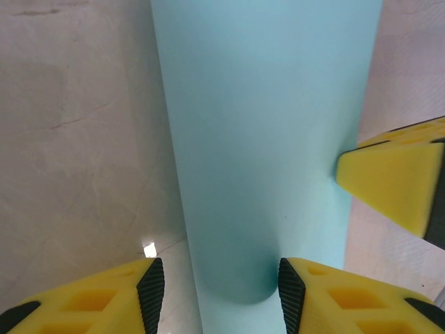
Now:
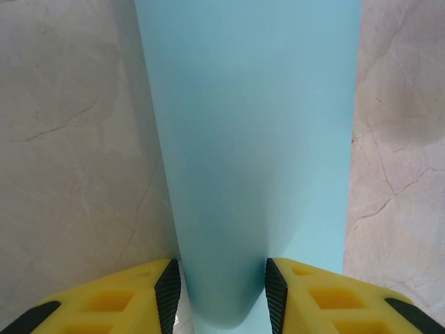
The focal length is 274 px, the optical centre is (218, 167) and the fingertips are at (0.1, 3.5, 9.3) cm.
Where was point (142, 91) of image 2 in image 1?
[149, 93]
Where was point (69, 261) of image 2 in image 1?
[77, 242]
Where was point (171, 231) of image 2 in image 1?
[166, 219]
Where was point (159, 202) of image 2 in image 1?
[157, 192]
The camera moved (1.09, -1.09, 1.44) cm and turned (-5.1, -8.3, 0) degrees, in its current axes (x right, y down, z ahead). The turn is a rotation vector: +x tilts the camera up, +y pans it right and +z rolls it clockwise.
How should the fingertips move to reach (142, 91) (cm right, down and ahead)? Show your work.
In image 1: (149, 93)
Lens distortion: small
Without the rotation = (149, 93) rotated by (5.1, 8.3, 0) degrees = (189, 68)
Shift in x = 189 − 142 = 47 px
Pixels from centre = 189 − 218 = -29 px
Depth = (focal length × move right − pixels from centre × move ahead) ÷ shift = (274 × 1.09 − (-29) × 1.44) ÷ 47 = (298.66 − (-41.76)) ÷ 47 = 340.42 ÷ 47 = 7.2 cm
Right of the camera = (x − centre x) × depth ÷ focal length = (142 − 218) × 7.2 ÷ 274 = -2.0 cm
Down from the camera = (y − centre y) × depth ÷ focal length = (91 − 167) × 7.2 ÷ 274 = -2.0 cm
From the fingertips = (right, down, depth) − fingertips = (-2.0, -2.0, 7.2) − (0.1, 3.5, 9.3) = (-2.1, -5.5, -2.1) cm
If I closed now, would that point be between the fingertips? no
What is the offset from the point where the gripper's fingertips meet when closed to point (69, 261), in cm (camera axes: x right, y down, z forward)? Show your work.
In image 1: (77, 242)
Lens distortion: small
Without the rotation = (77, 242) rotated by (5.1, 8.3, 0) degrees = (126, 213)
Shift in x = 126 − 69 = 57 px
Pixels from centre = 126 − 218 = -92 px
Depth = (focal length × move right − pixels from centre × move ahead) ÷ shift = (274 × 1.09 − (-92) × 1.44) ÷ 57 = (298.66 − (-132.48)) ÷ 57 = 431.14 ÷ 57 = 7.6 cm
Right of the camera = (x − centre x) × depth ÷ focal length = (69 − 218) × 7.6 ÷ 274 = -4.1 cm
Down from the camera = (y − centre y) × depth ÷ focal length = (261 − 167) × 7.6 ÷ 274 = 2.6 cm
From the fingertips = (right, down, depth) − fingertips = (-4.1, 2.6, 7.6) − (0.1, 3.5, 9.3) = (-4.2, -0.9, -1.7) cm
If I closed now, would that point be between the fingertips? maybe
